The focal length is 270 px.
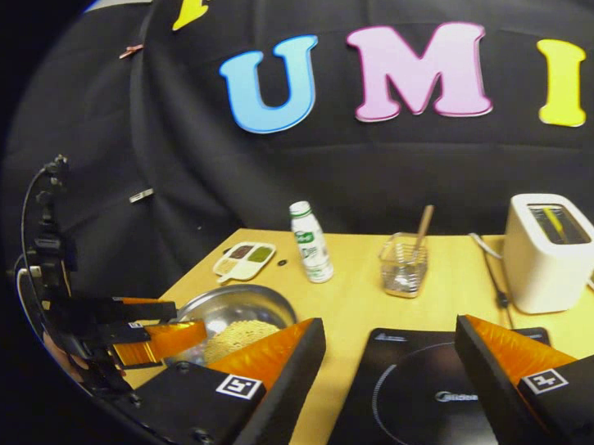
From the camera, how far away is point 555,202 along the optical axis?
12.61 inches

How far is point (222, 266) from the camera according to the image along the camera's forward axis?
2.416 ft

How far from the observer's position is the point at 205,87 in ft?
2.525

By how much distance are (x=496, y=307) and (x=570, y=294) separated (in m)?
0.145

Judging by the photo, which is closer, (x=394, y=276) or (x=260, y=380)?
(x=260, y=380)

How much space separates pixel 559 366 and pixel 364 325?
0.427m

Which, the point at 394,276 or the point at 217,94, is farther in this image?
the point at 217,94

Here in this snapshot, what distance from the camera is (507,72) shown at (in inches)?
16.68

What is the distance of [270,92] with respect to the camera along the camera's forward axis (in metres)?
0.720

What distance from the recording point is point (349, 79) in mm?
624

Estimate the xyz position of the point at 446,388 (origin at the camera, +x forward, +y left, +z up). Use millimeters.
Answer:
(230, -159, -245)

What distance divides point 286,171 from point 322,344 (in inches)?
29.44

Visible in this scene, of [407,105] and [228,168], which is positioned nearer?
[407,105]

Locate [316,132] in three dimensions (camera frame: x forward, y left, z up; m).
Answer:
(0.739, -0.046, 0.299)

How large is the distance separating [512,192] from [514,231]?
34.2cm

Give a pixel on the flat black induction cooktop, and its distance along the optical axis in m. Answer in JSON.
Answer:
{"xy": [419, 396], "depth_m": 0.237}

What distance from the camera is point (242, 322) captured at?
48.8 cm

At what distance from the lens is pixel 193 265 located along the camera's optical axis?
110.8 centimetres
